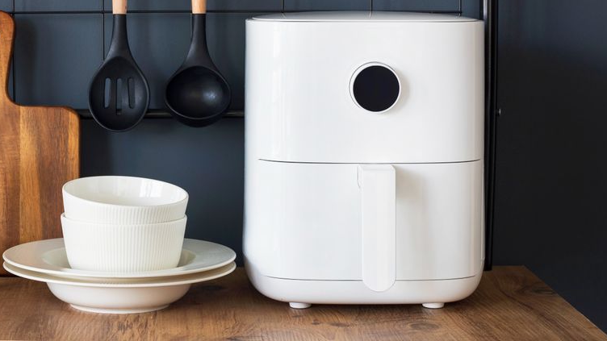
The distance of the black ladle seen at [198, 68] from the white plate seen at [119, 289] is about 0.30 m.
In this image, the depth of the white plate seen at [119, 289] is roughly 1.31 m.
The straight-line distance between the black slotted spoon seen at [119, 62] and the white air fryer seen at [365, 157] is 0.32 m.
From the viewpoint of this photo, the black ladle seen at [198, 68] is 1.49 m away.
